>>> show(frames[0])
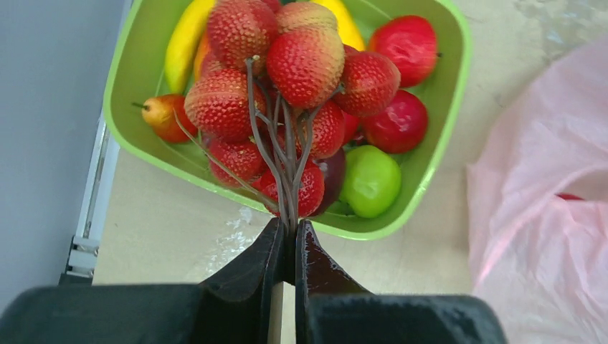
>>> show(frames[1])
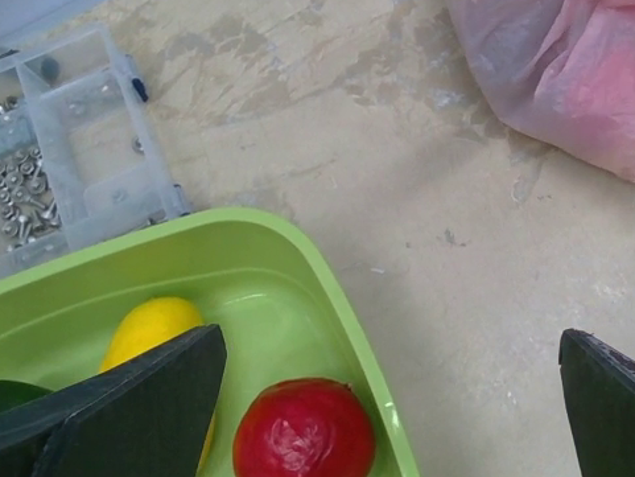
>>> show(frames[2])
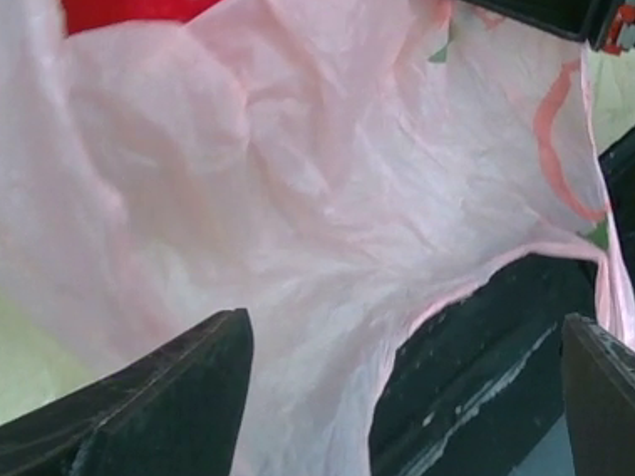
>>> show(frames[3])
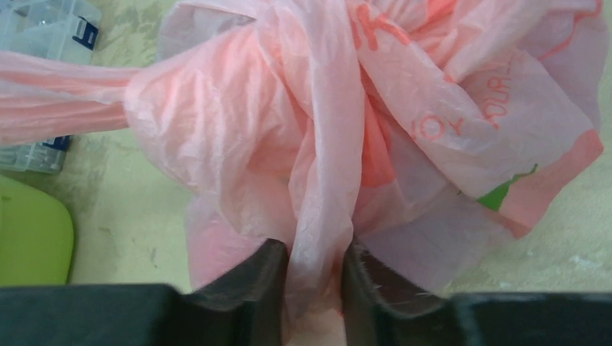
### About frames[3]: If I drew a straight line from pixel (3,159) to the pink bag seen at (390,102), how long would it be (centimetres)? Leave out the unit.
40

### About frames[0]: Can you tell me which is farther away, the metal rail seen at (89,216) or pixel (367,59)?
metal rail seen at (89,216)

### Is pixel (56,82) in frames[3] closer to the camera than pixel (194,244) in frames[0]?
Yes

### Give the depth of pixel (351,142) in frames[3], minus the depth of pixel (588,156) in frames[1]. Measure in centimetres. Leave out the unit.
-21

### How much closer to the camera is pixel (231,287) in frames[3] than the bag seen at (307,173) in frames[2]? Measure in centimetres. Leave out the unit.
17

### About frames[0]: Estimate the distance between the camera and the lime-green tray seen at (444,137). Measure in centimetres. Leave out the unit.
31

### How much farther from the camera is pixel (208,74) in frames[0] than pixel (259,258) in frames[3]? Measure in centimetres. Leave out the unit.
4

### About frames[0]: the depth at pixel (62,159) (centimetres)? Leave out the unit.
40

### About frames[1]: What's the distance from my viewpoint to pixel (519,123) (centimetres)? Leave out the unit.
36

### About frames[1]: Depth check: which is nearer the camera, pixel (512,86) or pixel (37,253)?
pixel (512,86)

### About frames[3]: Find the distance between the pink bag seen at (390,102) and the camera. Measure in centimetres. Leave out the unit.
14

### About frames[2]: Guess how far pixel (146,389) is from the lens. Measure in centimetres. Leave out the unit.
11

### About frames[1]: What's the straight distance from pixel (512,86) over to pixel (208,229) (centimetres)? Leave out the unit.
21

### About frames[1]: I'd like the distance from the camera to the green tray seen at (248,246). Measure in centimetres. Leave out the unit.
35

